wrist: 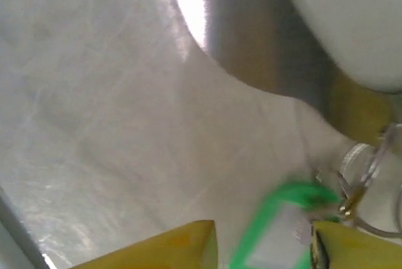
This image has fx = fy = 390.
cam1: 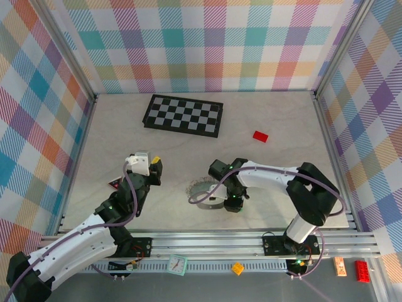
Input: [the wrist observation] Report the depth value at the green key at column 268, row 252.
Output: 11.2 cm.
